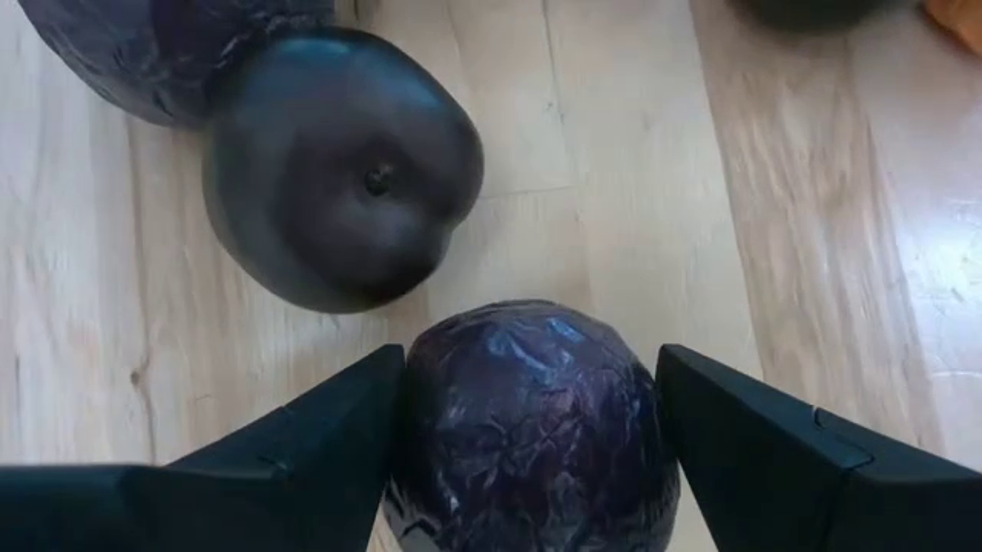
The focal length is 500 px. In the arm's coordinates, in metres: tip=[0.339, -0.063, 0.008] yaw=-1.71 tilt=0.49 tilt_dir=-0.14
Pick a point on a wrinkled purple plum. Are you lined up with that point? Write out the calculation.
Wrinkled purple plum: at (534, 422)
Spot straight below the gripper: (540, 367)
Offset right in the image: about -0.003 m
Offset up in the image: about -0.007 m
Image right, in the arm's axes = (cos(yaw), sin(yaw)) = (cos(-1.71), sin(-1.71)) = (-0.139, -0.990)
Image up, in the arm's axes = (-sin(yaw), cos(yaw)) = (0.990, -0.139)
Move = offset right * image right + offset up * image up = -0.003 * (-0.139, -0.990) + (-0.007) * (0.990, -0.139) = (-0.007, 0.004) m
Target = tip + move = (0.339, -0.063) + (-0.007, 0.004) = (0.332, -0.059) m
Distance to move = sqrt((-0.007)^2 + 0.004^2) = 0.008 m
Lined up (within 0.02 m)? 0.008 < 0.02, so yes
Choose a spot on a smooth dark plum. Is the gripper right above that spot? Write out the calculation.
Smooth dark plum: at (339, 166)
Spot straight below the gripper: (540, 367)
Offset right in the image: about -0.036 m
Offset up in the image: about 0.036 m
Image right, in the arm's axes = (cos(yaw), sin(yaw)) = (cos(-1.71), sin(-1.71)) = (-0.139, -0.990)
Image up, in the arm's axes = (-sin(yaw), cos(yaw)) = (0.990, -0.139)
Move = offset right * image right + offset up * image up = -0.036 * (-0.139, -0.990) + 0.036 * (0.990, -0.139) = (0.041, 0.031) m
Target = tip + move = (0.339, -0.063) + (0.041, 0.031) = (0.380, -0.032) m
Distance to move = sqrt(0.041^2 + 0.031^2) = 0.051 m
Lined up (within 0.02 m)? 0.051 >= 0.02, so no
